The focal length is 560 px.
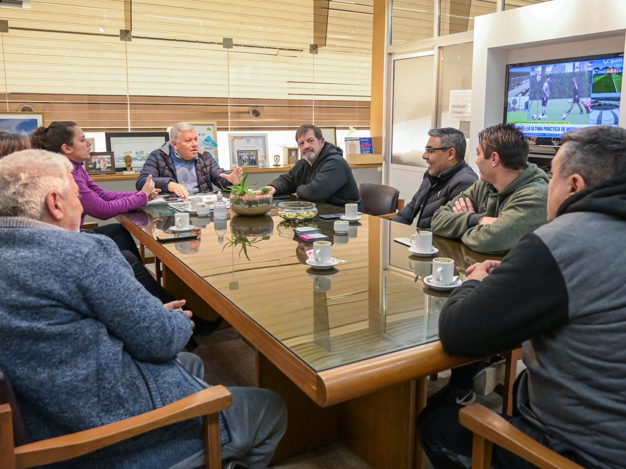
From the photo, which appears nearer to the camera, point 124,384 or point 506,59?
point 124,384

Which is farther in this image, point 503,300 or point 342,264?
point 342,264

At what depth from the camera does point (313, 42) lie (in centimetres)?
685

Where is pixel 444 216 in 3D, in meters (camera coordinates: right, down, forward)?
(0.62, -0.08, 2.62)

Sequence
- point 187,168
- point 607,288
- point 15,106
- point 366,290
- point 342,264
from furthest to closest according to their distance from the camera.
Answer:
1. point 15,106
2. point 187,168
3. point 342,264
4. point 366,290
5. point 607,288

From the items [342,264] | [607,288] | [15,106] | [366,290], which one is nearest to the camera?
[607,288]

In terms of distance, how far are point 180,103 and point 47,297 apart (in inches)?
212

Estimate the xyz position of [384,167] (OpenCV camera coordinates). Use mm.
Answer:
(900, -841, 7018)

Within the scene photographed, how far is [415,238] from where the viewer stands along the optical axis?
230 cm

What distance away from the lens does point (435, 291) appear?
1.80 metres

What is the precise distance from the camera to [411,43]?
20.8 ft

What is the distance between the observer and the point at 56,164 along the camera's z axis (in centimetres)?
145

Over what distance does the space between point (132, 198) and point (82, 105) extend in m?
2.90

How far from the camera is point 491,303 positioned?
1.30 metres

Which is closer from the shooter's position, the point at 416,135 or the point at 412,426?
the point at 412,426

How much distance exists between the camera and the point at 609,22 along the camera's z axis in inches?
156

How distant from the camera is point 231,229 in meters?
2.92

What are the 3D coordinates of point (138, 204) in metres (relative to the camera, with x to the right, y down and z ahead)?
(-1.11, -0.19, 3.54)

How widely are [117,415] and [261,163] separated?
17.8ft

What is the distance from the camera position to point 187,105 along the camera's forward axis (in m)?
6.34

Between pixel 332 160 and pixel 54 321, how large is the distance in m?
2.95

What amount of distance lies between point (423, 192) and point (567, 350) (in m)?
2.40

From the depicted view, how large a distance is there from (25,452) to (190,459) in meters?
0.41
